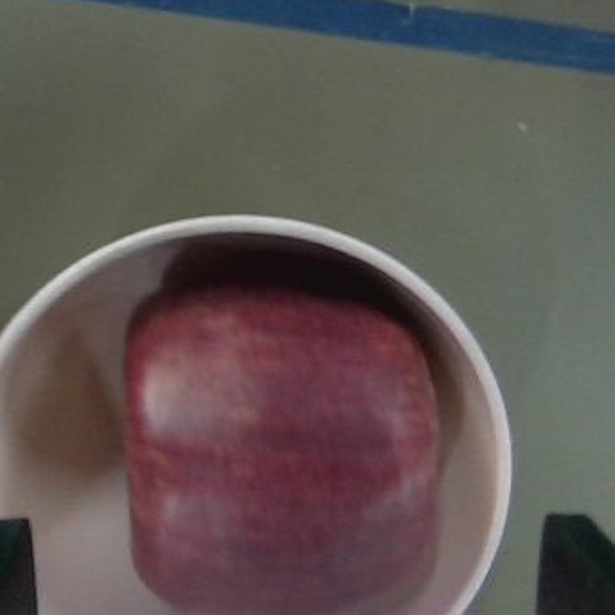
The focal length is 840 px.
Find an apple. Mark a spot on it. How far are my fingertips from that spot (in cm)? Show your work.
Where the fingertips would meet: pixel (283, 543), depth ≈ 15.9 cm
Apple: pixel (283, 436), depth ≈ 19.4 cm
Ahead = object depth − fingertip depth = 19.4 − 15.9 = 3.5 cm
Right of the fingertips ≈ 0.2 cm
Down from the fingertips ≈ -1.6 cm
Straight-line distance = √(ahead² + right² + down²) = √(3.5² + 0.2² + (-1.6)²) = 3.9 cm
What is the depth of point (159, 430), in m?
0.195
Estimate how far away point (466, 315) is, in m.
0.251
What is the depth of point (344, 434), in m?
0.195
